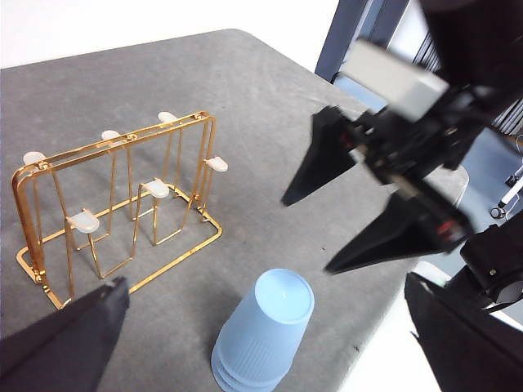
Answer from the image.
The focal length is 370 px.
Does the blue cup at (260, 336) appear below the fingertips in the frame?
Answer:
yes
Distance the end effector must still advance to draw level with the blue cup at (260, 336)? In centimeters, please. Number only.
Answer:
16.5
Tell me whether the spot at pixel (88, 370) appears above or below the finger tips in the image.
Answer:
below
